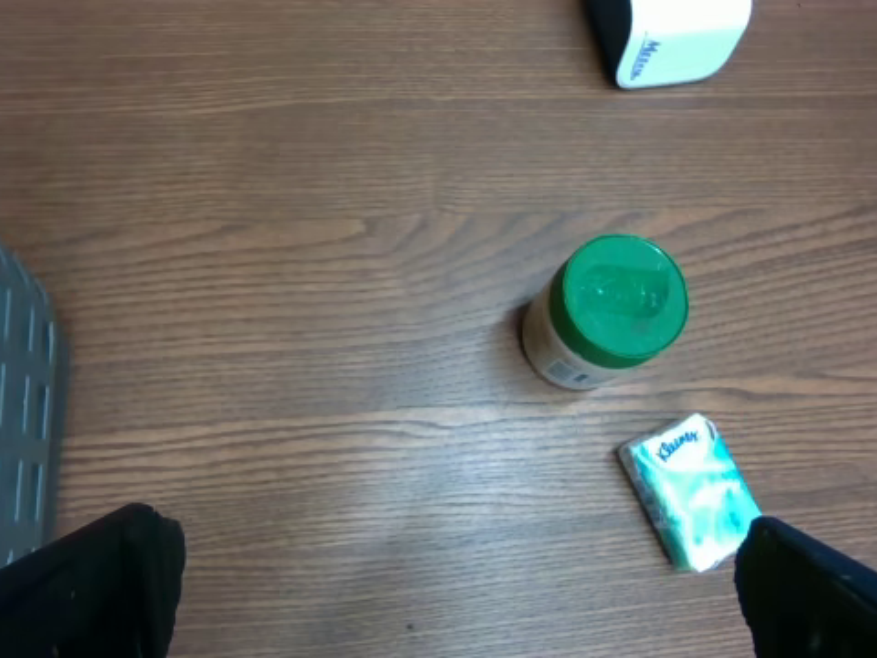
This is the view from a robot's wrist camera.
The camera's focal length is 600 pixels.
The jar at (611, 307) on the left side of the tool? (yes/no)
no
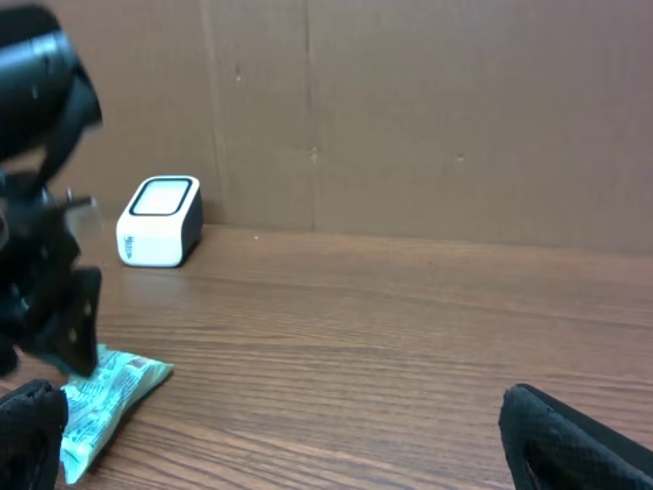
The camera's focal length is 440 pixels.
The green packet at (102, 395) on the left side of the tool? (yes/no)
yes
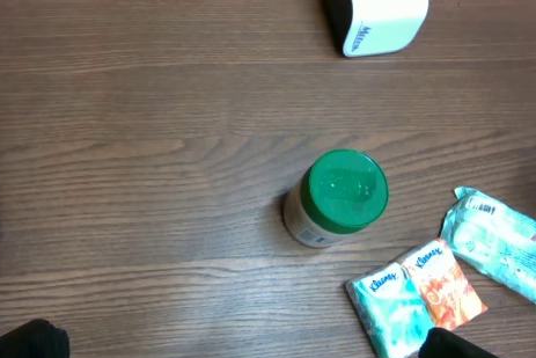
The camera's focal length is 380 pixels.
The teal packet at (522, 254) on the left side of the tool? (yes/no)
no
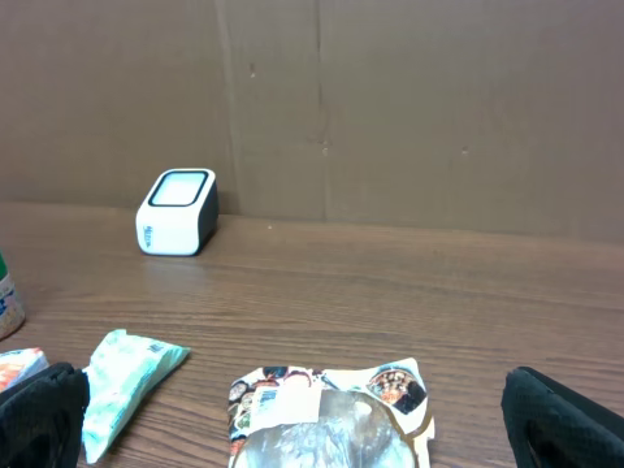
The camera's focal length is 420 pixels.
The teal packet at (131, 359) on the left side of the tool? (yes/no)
yes
